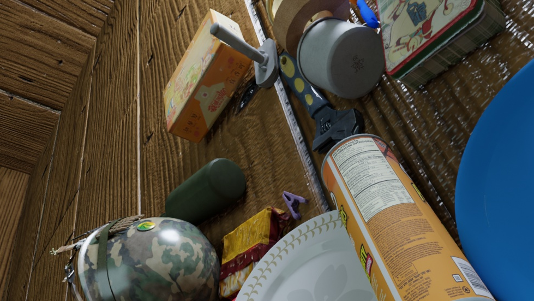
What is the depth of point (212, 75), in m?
0.87
